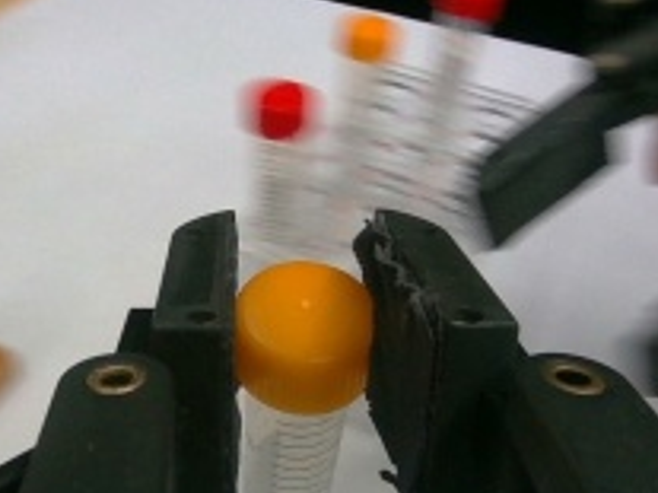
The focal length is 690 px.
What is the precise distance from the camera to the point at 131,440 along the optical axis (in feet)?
0.194

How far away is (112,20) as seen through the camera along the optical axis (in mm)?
515

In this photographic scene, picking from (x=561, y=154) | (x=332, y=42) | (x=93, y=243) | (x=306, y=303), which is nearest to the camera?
(x=306, y=303)

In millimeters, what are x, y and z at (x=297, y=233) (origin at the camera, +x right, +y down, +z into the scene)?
(-12, -5, 246)

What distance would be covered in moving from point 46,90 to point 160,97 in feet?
0.250

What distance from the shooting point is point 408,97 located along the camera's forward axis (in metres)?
0.470

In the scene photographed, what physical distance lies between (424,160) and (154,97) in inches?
8.41

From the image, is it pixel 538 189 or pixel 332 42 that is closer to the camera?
pixel 538 189

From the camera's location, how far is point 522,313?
13.16 inches

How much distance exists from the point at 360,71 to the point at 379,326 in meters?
0.199

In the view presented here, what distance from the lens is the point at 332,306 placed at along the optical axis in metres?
0.088

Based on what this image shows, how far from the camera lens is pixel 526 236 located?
1.236 feet

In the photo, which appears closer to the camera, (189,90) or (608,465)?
(608,465)

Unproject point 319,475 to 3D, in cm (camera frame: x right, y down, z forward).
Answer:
(-0.2, 3.6, 10.8)

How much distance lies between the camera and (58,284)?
313 millimetres

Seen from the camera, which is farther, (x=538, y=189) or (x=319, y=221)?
(x=319, y=221)

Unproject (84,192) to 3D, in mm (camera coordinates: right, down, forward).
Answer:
(-134, -30, 364)

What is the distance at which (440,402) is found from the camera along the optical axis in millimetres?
74

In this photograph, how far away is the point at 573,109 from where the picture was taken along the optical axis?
0.540ft

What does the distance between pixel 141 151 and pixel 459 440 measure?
1.158 ft

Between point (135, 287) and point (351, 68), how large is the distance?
5.55 inches

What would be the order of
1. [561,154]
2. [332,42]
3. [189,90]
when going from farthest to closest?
[332,42], [189,90], [561,154]

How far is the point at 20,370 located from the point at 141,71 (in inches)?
10.05
